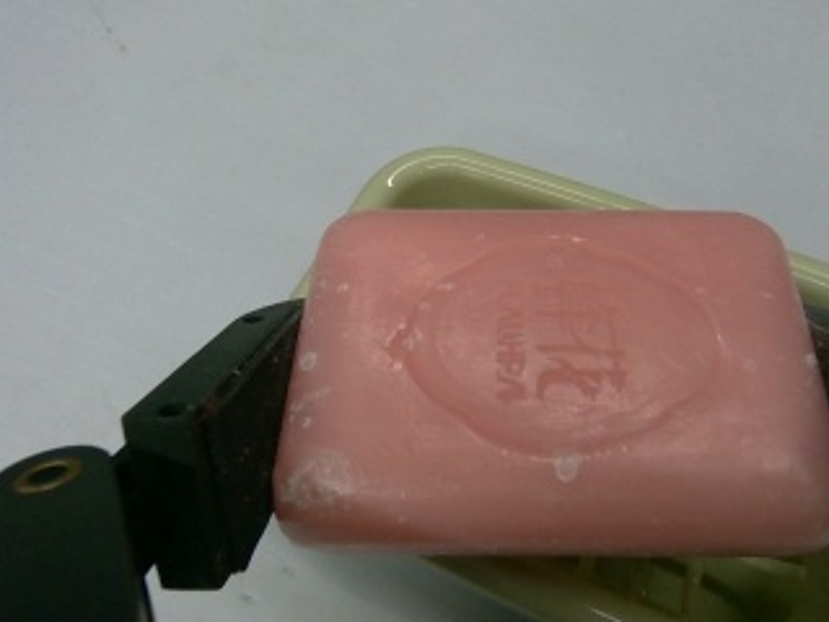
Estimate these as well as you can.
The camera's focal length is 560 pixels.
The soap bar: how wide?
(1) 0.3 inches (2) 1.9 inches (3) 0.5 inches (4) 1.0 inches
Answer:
(2) 1.9 inches
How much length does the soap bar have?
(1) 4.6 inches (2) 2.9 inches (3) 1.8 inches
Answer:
(2) 2.9 inches
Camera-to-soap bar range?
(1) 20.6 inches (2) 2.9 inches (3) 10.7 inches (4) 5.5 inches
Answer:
(2) 2.9 inches
